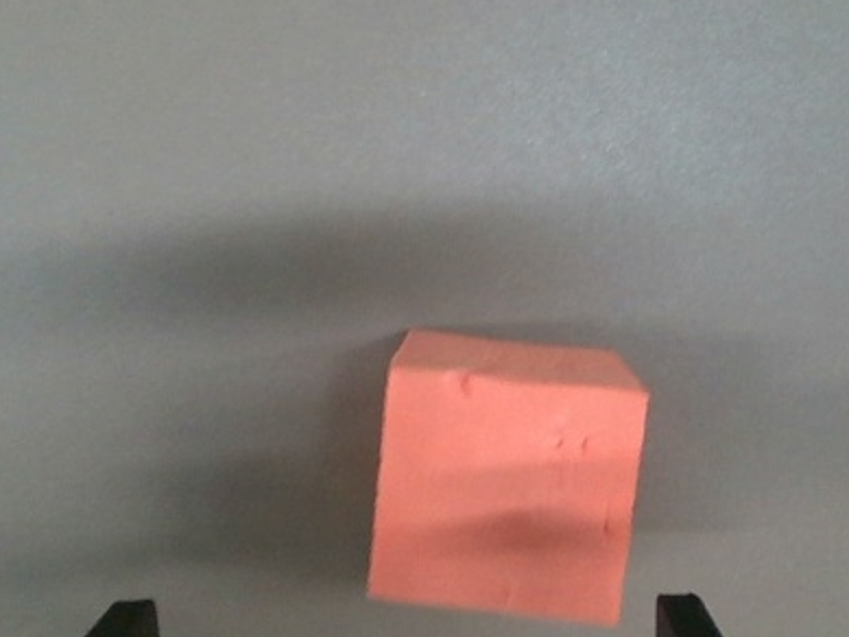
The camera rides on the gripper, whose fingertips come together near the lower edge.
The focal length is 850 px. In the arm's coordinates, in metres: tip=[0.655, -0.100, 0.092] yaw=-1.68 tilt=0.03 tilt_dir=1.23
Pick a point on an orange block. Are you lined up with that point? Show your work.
Orange block: pixel (511, 437)
Going straight down, the gripper lands at: (425, 533)
Offset right in the picture: about 0.022 m
Offset up in the picture: about 0.023 m
Picture right, in the arm's axes = (cos(yaw), sin(yaw)) = (cos(-1.68), sin(-1.68)) = (-0.109, -0.994)
Picture up, in the arm's axes = (-sin(yaw), cos(yaw)) = (0.994, -0.109)
Move = offset right * picture right + offset up * picture up = 0.022 * (-0.109, -0.994) + 0.023 * (0.994, -0.109) = (0.020, -0.024) m
Goal = tip + move = (0.655, -0.100) + (0.020, -0.024) = (0.675, -0.124) m
Distance to move = sqrt(0.020^2 + (-0.024)^2) = 0.031 m
Lined up (within 0.02 m)? 0.031 >= 0.02, so no
